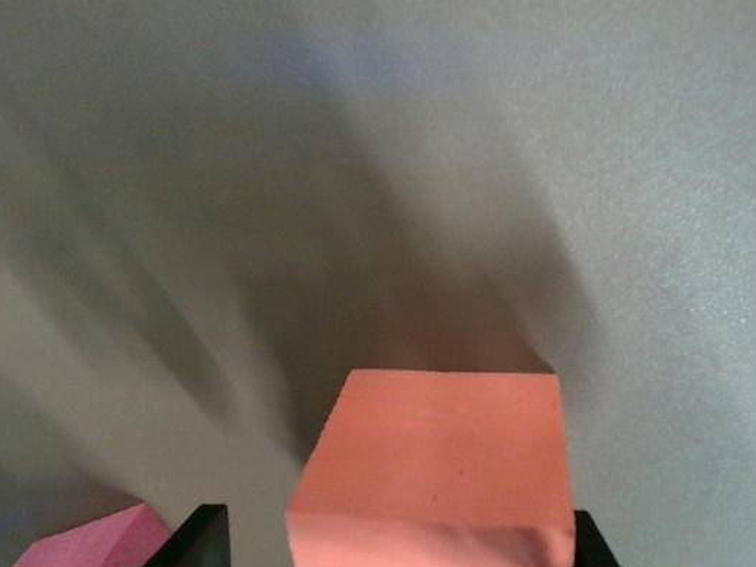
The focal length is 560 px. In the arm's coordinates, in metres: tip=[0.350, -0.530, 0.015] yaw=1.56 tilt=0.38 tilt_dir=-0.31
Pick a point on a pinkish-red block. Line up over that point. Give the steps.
Pinkish-red block: pixel (118, 541)
Going straight down, the gripper lands at: (395, 539)
Error right in the picture: about -0.100 m
Error up in the picture: about -0.023 m
Picture right, in the arm's axes = (cos(yaw), sin(yaw)) = (cos(1.56), sin(1.56)) = (0.011, 1.000)
Picture up, in the arm's axes = (-sin(yaw), cos(yaw)) = (-1.000, 0.011)
Move = error right * picture right + error up * picture up = -0.100 * (0.011, 1.000) + (-0.023) * (-1.000, 0.011) = (0.022, -0.100) m
New position = tip + move = (0.350, -0.530) + (0.022, -0.100) = (0.372, -0.630) m
Distance to move = sqrt(0.022^2 + (-0.100)^2) = 0.102 m
Already lined up (within 0.02 m)? 0.102 >= 0.02, so no
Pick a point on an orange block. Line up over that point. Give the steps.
Orange block: pixel (430, 512)
Going straight down, the gripper lands at: (395, 539)
Error right in the picture: about 0.015 m
Error up in the picture: about 0.042 m
Picture right, in the arm's axes = (cos(yaw), sin(yaw)) = (cos(1.56), sin(1.56)) = (0.011, 1.000)
Picture up, in the arm's axes = (-sin(yaw), cos(yaw)) = (-1.000, 0.011)
Move = error right * picture right + error up * picture up = 0.015 * (0.011, 1.000) + 0.042 * (-1.000, 0.011) = (-0.042, 0.015) m
New position = tip + move = (0.350, -0.530) + (-0.042, 0.015) = (0.308, -0.515) m
Distance to move = sqrt((-0.042)^2 + 0.015^2) = 0.045 m
Already lined up (within 0.02 m)? 0.045 >= 0.02, so no
